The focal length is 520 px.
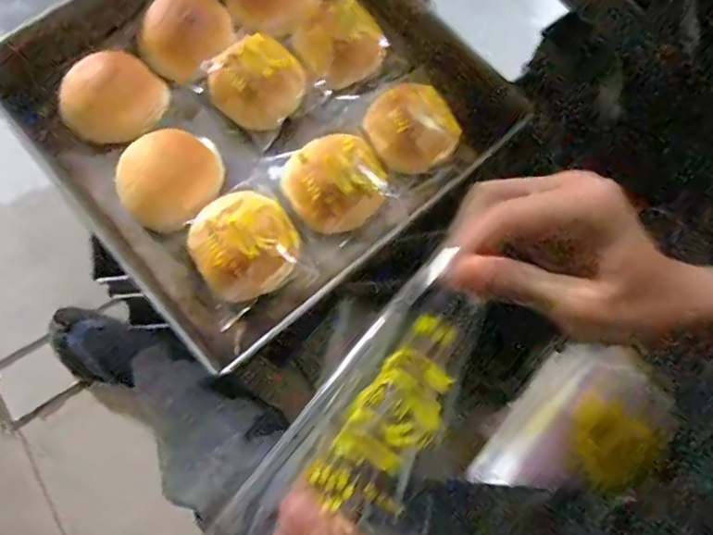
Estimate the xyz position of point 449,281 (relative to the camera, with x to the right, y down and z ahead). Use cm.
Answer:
(4.5, 0.7, 25.0)

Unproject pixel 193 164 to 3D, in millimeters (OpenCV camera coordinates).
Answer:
(-161, -102, 518)

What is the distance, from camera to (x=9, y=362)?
2.613 ft

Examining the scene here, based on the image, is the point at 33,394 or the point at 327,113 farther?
the point at 33,394

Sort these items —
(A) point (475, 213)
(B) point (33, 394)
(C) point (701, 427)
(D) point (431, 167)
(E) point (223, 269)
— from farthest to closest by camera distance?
(B) point (33, 394) > (D) point (431, 167) > (E) point (223, 269) > (C) point (701, 427) > (A) point (475, 213)

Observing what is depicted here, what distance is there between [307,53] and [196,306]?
0.296m

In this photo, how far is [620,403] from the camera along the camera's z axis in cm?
37.8

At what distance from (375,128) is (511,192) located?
1.014ft

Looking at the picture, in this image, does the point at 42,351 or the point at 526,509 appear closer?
the point at 526,509

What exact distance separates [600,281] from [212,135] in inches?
17.60

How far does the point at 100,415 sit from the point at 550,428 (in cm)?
66.5

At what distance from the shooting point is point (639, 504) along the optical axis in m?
0.353

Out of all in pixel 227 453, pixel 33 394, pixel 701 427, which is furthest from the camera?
pixel 33 394

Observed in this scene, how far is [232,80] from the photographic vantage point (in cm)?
53.7

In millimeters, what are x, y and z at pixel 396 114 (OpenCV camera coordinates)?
(41, -157, 535)

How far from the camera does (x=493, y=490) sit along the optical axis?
15.02 inches

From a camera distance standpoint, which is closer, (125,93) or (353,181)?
(353,181)

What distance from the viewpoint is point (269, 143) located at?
555 mm

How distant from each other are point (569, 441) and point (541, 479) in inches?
1.37

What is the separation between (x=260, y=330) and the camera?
497 mm

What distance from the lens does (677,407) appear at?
1.183ft

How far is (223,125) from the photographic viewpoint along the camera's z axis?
0.565 m

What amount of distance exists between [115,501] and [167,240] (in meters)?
0.427
